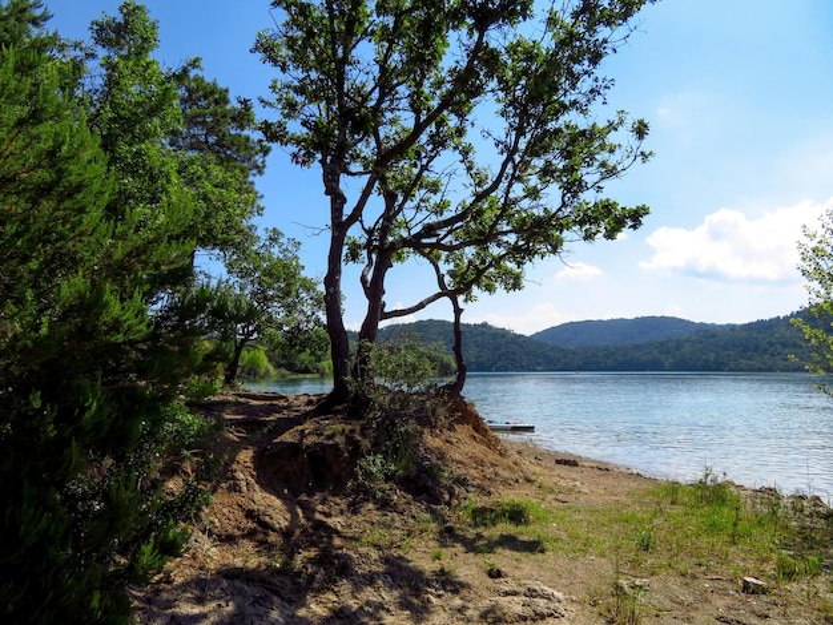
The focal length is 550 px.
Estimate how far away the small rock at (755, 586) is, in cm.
671.5
